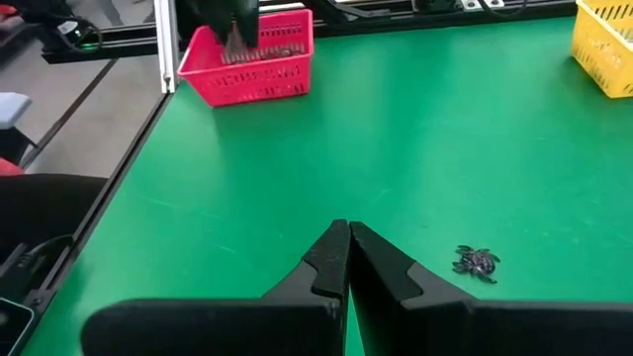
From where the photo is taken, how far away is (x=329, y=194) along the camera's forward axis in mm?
293

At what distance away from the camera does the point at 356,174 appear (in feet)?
0.993

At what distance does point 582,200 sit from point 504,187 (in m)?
0.056

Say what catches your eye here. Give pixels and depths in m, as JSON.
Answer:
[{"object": "black spider trinket", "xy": [478, 262], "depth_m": 0.233}]

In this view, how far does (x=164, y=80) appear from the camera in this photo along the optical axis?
0.439 metres

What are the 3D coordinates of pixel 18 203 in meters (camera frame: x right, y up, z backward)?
(-0.630, -0.050, -0.657)

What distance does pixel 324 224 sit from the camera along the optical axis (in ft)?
0.893

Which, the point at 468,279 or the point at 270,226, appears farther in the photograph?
the point at 270,226

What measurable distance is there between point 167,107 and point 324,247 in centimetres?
41.0

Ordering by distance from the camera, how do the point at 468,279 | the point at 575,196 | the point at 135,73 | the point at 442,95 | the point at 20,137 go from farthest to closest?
the point at 135,73, the point at 20,137, the point at 442,95, the point at 575,196, the point at 468,279

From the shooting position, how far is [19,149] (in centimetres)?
162.7

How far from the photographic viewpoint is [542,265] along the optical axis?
0.225 m

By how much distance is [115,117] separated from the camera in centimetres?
183.6

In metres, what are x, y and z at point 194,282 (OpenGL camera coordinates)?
(-0.101, -0.083, -0.254)

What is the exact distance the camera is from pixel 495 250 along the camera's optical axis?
237 millimetres

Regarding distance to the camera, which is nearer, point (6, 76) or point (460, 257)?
point (460, 257)

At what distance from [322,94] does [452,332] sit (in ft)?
1.227

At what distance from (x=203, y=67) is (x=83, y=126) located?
6.164 ft
